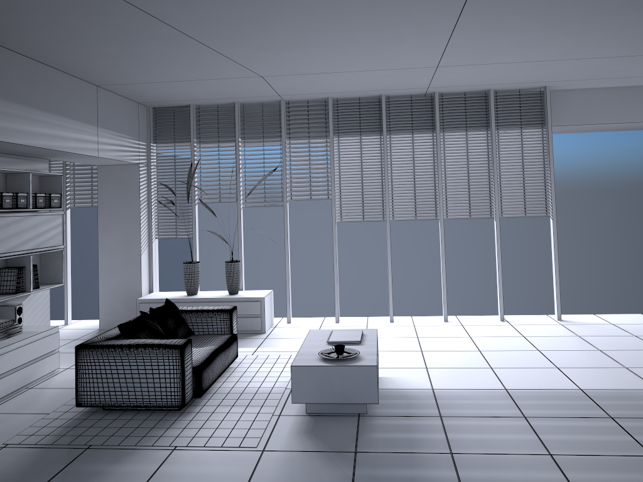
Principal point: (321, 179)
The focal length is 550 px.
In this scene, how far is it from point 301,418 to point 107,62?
3763 mm

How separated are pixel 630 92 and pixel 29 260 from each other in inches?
301

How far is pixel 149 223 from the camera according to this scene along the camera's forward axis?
7.74m

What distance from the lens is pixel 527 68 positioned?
6.27m

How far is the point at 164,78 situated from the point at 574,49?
432 centimetres

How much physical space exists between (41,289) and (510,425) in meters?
4.70

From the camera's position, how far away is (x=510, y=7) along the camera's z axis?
4249mm

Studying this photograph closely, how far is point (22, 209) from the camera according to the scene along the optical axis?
18.1 feet

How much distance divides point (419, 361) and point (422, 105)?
352 centimetres

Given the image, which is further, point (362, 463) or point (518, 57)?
point (518, 57)

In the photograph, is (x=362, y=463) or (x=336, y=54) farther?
(x=336, y=54)

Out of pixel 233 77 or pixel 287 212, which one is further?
pixel 287 212

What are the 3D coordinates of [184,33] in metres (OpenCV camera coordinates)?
(-1.15, -1.22, 4.62)

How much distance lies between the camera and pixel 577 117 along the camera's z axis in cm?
753

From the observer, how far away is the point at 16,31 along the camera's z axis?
4.42 m

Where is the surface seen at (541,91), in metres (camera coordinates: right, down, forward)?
(2.94, -1.18, 7.40)

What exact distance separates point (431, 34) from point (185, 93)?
137 inches

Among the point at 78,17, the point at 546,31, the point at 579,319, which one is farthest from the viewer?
the point at 579,319

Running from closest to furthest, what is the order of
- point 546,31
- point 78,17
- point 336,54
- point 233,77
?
point 78,17
point 546,31
point 336,54
point 233,77

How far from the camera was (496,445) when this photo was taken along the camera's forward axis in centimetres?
359

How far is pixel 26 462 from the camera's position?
11.6 feet

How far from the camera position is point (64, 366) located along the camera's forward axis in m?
5.75

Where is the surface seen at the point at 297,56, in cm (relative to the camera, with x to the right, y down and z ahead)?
(-24, -121, 546)
